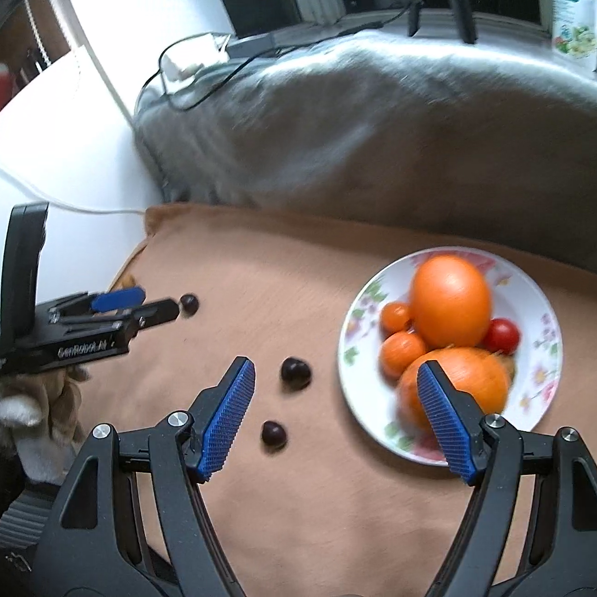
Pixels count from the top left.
- How wide does the hand have to open to take the smaller dark fruit at (x=295, y=369)? Report lengths in inches. Roughly is fine.
- around 1 inch
- Which has the larger depth value, the smaller dark fruit at (x=295, y=369) or the red tomato?
- the smaller dark fruit
